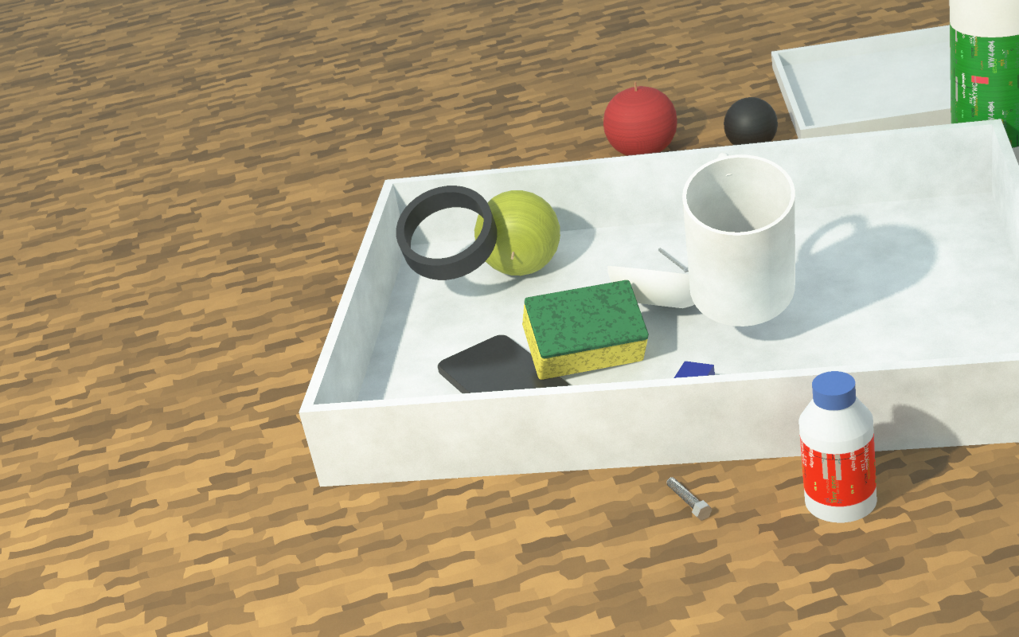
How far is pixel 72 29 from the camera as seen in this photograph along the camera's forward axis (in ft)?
7.740

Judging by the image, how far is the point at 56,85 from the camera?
215.9 centimetres

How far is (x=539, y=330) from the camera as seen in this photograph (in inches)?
51.10

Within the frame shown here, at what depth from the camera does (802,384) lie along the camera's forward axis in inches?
45.46

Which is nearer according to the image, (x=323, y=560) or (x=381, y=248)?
(x=323, y=560)

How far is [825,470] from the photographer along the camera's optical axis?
3.598 ft

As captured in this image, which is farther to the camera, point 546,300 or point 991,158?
point 991,158

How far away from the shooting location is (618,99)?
1642 mm

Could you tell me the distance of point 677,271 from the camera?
1449 mm

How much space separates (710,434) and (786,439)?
5.8 centimetres

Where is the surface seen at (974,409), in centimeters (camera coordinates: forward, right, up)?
(115.1, 34.8, -6.8)

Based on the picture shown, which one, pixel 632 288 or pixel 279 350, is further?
pixel 279 350

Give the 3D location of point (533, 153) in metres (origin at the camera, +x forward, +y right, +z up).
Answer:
(1.725, 0.027, 0.185)

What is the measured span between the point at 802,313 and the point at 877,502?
0.264 metres

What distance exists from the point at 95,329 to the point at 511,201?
0.444 m

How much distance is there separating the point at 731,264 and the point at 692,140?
1.577 ft

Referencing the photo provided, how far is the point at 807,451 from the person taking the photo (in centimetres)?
110.0
